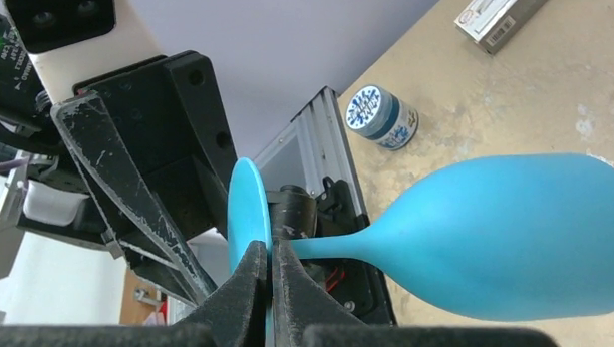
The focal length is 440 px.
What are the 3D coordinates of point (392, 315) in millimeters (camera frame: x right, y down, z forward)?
(99, 166, 508)

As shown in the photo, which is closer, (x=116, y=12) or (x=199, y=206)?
(x=116, y=12)

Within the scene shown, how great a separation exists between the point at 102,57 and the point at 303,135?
22.40 inches

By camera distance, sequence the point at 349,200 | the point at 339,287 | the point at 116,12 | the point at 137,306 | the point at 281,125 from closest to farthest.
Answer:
the point at 116,12, the point at 339,287, the point at 349,200, the point at 281,125, the point at 137,306

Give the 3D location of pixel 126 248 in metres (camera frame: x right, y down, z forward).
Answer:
(-0.095, 0.039, 0.222)

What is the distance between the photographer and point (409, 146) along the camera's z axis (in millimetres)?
575

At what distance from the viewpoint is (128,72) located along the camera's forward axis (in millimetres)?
206

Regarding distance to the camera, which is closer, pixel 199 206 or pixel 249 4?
pixel 199 206

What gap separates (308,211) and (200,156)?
303mm

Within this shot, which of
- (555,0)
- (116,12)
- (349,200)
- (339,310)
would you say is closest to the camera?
(339,310)

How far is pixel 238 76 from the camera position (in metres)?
0.713

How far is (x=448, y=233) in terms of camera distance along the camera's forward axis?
17.1 centimetres

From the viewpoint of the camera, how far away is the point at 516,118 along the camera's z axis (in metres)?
0.474

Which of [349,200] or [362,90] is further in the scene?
[349,200]

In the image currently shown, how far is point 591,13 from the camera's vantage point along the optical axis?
45.2cm

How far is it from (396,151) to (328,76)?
0.217m

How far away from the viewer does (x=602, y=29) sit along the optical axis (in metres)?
0.437

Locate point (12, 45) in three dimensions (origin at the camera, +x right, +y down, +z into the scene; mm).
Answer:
(-162, -71, 231)

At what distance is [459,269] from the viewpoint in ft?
0.551

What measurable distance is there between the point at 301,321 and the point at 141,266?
0.175 m

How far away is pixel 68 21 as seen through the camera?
0.184m

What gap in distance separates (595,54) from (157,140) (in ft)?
1.374

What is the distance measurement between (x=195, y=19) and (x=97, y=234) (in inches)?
12.89
